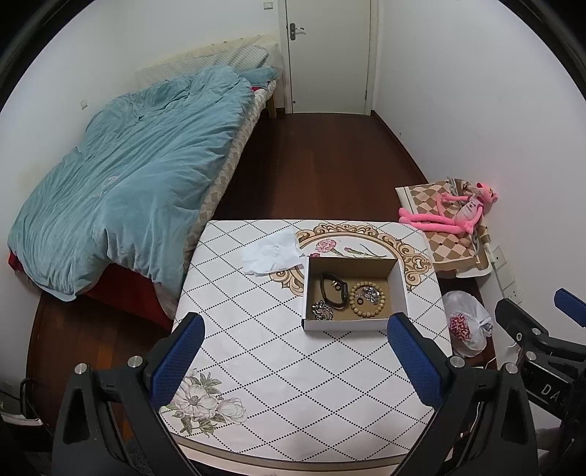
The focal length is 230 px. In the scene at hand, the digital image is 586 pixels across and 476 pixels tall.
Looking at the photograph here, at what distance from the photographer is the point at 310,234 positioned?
52.9 centimetres

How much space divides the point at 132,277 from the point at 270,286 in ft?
1.191

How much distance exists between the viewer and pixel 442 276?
0.800 metres

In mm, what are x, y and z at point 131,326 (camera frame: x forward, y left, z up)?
(818, 773, -369)

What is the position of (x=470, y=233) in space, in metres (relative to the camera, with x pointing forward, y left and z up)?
(0.662, -0.668, 0.060)

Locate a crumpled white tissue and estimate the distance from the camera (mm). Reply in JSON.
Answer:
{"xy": [273, 252], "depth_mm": 492}

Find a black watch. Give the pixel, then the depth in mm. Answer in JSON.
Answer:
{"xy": [334, 290], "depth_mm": 438}

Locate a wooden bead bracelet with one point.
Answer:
[367, 298]

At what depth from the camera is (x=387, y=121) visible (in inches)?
68.22

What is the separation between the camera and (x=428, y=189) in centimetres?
92.1

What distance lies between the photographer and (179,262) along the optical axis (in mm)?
454

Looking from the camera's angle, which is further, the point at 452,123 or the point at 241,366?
the point at 452,123

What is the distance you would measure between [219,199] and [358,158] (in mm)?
1203

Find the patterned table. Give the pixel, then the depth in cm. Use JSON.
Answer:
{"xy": [264, 351], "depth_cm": 37.3}

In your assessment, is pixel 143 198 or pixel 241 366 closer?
pixel 241 366

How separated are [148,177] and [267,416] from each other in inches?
22.64

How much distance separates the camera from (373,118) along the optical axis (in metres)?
2.031

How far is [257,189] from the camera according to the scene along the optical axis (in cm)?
132.0

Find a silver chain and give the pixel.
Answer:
(322, 311)

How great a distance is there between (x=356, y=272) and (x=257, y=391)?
294 mm

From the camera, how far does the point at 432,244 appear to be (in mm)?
775

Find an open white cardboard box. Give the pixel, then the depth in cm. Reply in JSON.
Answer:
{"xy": [401, 283], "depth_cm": 36.6}

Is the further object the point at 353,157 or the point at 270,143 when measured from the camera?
the point at 270,143
